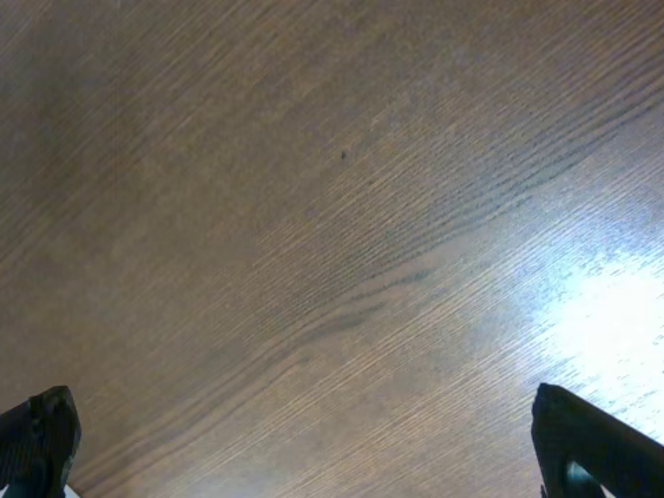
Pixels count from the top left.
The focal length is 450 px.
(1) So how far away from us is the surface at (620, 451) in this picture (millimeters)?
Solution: I'd say 74 millimeters.
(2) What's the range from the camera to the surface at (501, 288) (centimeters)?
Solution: 29.4 centimeters or so.
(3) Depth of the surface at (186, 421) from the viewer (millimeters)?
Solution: The camera is 310 millimeters from the surface at (186, 421).
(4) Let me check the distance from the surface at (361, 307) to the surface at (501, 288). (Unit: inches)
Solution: My estimate is 3.5 inches.
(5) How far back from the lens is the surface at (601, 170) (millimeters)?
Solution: Looks like 281 millimeters.
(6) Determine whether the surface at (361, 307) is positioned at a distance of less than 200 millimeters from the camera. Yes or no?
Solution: No.
